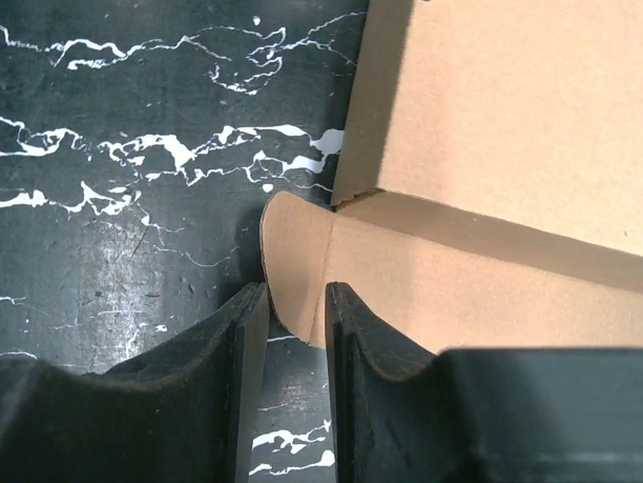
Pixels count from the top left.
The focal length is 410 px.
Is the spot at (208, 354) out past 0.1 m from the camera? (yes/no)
No.
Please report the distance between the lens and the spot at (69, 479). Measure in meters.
0.036
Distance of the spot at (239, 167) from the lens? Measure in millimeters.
175
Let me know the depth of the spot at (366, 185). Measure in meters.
0.134
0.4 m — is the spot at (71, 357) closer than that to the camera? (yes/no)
Yes.
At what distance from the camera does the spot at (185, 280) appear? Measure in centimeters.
17.0
